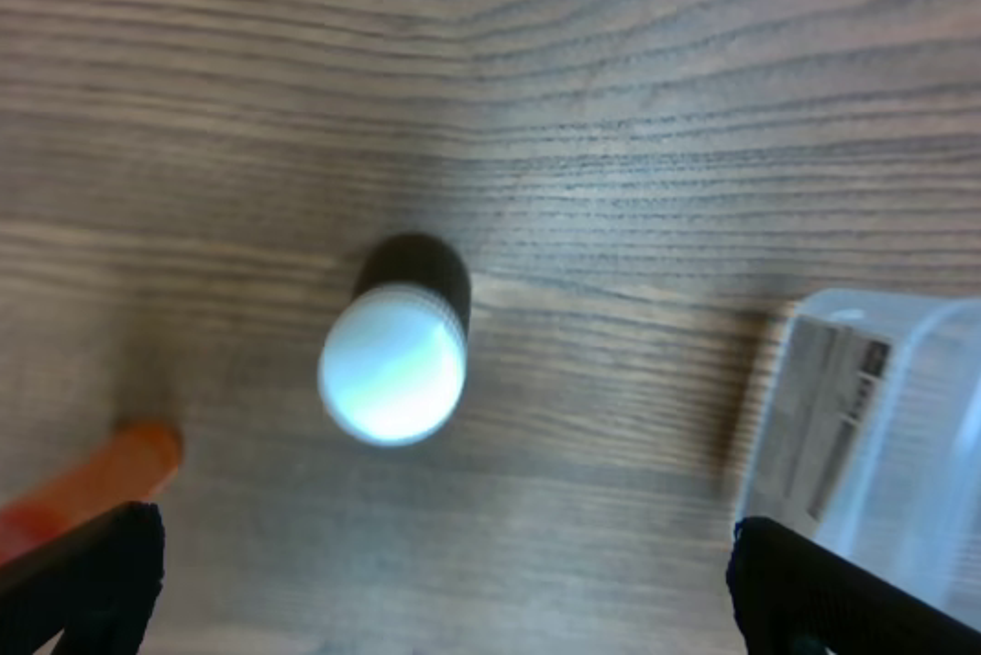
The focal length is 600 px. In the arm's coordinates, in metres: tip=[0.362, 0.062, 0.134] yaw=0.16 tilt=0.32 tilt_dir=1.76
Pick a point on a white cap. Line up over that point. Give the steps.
White cap: at (395, 345)
Spot straight below the gripper: (446, 366)
Gap right in the image: about -0.010 m
Gap up in the image: about 0.025 m
Image right, in the arm's axes = (cos(yaw), sin(yaw)) = (cos(0.16), sin(0.16)) = (0.987, 0.159)
Image up, in the arm's axes = (-sin(yaw), cos(yaw)) = (-0.159, 0.987)
Move = gap right * image right + gap up * image up = -0.010 * (0.987, 0.159) + 0.025 * (-0.159, 0.987) = (-0.014, 0.023) m
Goal = tip + move = (0.362, 0.062) + (-0.014, 0.023) = (0.348, 0.085) m
Distance to move = sqrt((-0.014)^2 + 0.023^2) = 0.027 m
Lined up before moving (within 0.02 m)? 0.027 >= 0.02, so no
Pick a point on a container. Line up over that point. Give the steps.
Container: at (888, 468)
Spot straight below the gripper: (446, 366)
Gap right in the image: about 0.176 m
Gap up in the image: about -0.041 m
Image right, in the arm's axes = (cos(yaw), sin(yaw)) = (cos(0.16), sin(0.16)) = (0.987, 0.159)
Image up, in the arm's axes = (-sin(yaw), cos(yaw)) = (-0.159, 0.987)
Move = gap right * image right + gap up * image up = 0.176 * (0.987, 0.159) + (-0.041) * (-0.159, 0.987) = (0.180, -0.012) m
Goal = tip + move = (0.362, 0.062) + (0.180, -0.012) = (0.542, 0.050) m
Distance to move = sqrt(0.180^2 + (-0.012)^2) = 0.180 m
Lined up before moving (within 0.02 m)? 0.180 >= 0.02, so no
